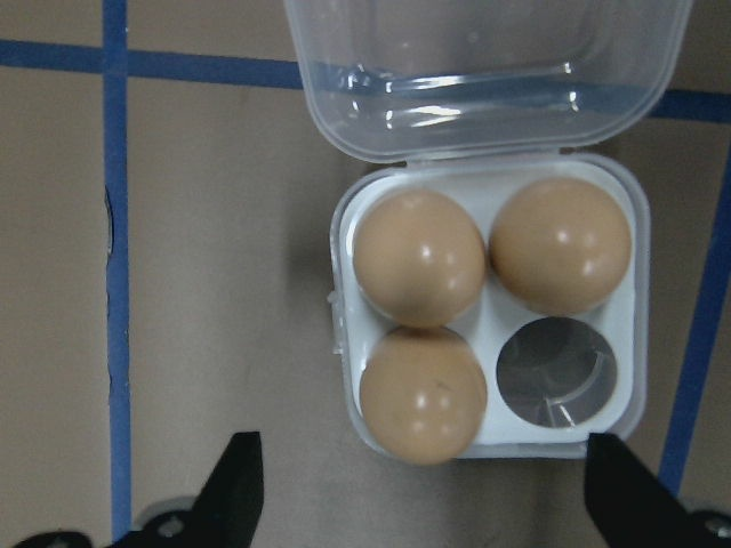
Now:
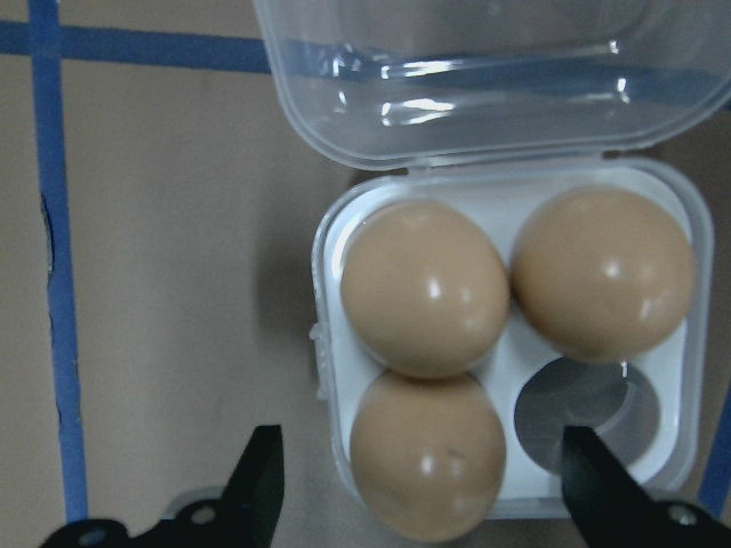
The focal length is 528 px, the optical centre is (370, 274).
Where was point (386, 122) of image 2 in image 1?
[390, 126]
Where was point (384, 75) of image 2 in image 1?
[388, 89]
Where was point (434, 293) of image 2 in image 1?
[426, 259]
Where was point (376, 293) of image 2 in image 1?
[380, 258]
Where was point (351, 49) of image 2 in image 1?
[362, 69]
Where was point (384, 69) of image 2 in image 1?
[388, 84]
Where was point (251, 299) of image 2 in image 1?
[277, 277]
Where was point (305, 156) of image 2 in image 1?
[324, 157]
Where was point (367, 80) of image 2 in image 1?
[374, 93]
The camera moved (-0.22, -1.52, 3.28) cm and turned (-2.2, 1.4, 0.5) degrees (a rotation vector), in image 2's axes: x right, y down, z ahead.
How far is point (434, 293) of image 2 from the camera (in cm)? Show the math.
In image 1: (426, 259)
Lens distortion: small
Without the rotation = (426, 259) rotated by (2.2, -1.4, -0.5) degrees = (413, 238)
Shift in y = 238 − 293 = -55 px
Pixels from centre = 238 − 274 = -36 px
Depth = (focal length × move down − pixels from centre × move ahead) / shift = (528 × (-1.52) − (-36) × 3.28) / (-55) = (-802.56 − (-118.08)) / (-55) = -684.48 / (-55) = 12.4 cm
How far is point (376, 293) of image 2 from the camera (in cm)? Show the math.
In image 1: (380, 258)
Lens distortion: small
Without the rotation = (380, 258) rotated by (2.2, -1.4, -0.5) degrees = (367, 238)
Shift in y = 238 − 293 = -55 px
Pixels from centre = 238 − 274 = -36 px
Depth = (focal length × move down − pixels from centre × move ahead) / shift = (528 × (-1.52) − (-36) × 3.28) / (-55) = (-802.56 − (-118.08)) / (-55) = -684.48 / (-55) = 12.4 cm
